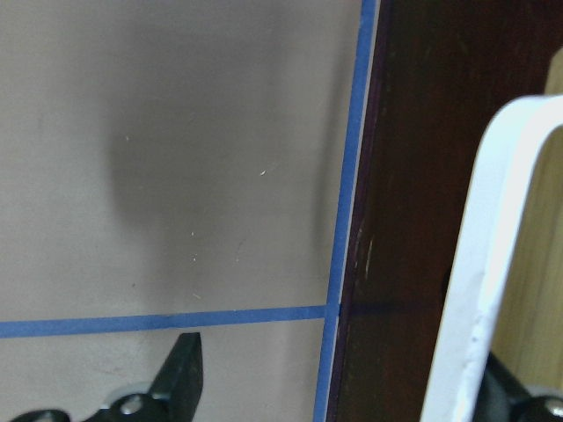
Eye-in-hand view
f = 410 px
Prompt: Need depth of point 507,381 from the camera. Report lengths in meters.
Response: 0.107 meters or so.

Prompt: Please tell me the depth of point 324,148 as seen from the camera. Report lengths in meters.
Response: Close to 0.269 meters.

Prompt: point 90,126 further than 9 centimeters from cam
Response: yes

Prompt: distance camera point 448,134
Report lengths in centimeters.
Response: Depth: 21.7 centimeters.

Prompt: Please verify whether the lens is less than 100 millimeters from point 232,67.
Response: no

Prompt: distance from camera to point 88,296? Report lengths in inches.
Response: Looks like 9.8 inches.

